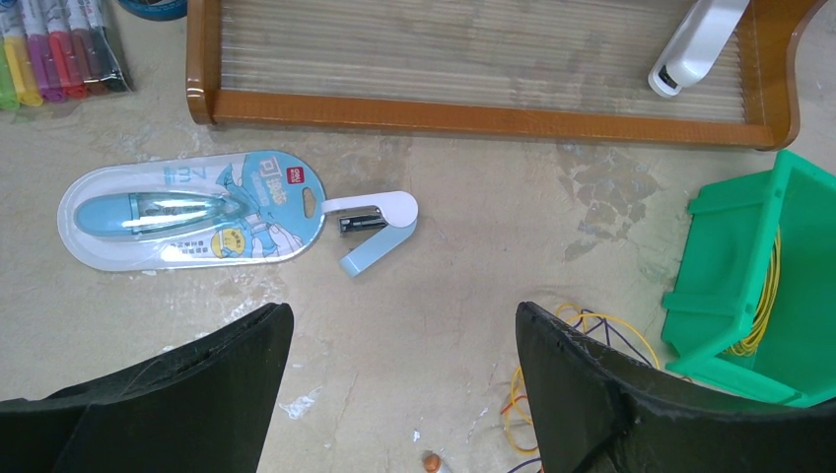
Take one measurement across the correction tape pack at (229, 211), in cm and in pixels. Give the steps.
Actual size ≈ 23.3 cm
Opposite edges: (59, 208), (416, 215)
Apparent size = sqrt((416 - 59)^2 + (215 - 208)^2) = 357 px
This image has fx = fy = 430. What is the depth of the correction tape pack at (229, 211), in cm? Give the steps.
Distance from the camera = focal length * actual size / apparent size = 430 * 23.3 / 357 = 28.1 cm
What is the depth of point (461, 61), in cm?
34.5
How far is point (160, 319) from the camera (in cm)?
28.2
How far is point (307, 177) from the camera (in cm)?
30.8
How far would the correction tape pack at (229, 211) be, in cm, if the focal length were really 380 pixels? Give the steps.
Distance from the camera = focal length * actual size / apparent size = 380 * 23.3 / 357 = 24.8 cm
